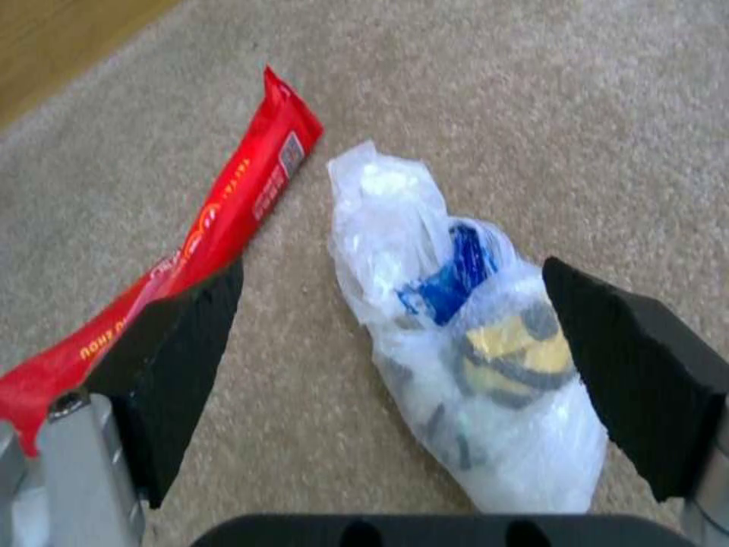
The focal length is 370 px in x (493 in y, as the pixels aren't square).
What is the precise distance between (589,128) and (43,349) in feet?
1.381

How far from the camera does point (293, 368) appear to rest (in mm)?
227

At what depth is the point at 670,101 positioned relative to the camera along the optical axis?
24.5 cm

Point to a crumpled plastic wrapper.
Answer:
(463, 343)

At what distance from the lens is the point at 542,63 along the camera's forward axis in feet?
0.942

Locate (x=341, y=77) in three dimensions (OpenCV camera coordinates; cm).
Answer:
(-2.2, -13.3, 33.6)

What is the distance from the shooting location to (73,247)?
1.068 ft

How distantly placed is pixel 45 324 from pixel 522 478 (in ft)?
1.158

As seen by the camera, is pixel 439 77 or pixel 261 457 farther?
pixel 439 77

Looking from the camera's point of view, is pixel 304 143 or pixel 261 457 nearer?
pixel 261 457

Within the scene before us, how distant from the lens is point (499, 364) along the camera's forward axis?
147 millimetres

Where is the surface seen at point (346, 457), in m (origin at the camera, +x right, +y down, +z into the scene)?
(-0.010, 0.075, 0.197)

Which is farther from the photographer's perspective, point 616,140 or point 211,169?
point 211,169

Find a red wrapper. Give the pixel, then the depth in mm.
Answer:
[220,221], 239 mm

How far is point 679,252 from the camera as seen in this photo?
7.93 inches

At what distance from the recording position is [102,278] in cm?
30.1

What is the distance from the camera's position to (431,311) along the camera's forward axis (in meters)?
0.163

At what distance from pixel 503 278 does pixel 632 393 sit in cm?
7.5

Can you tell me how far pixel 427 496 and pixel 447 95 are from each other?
0.224 m
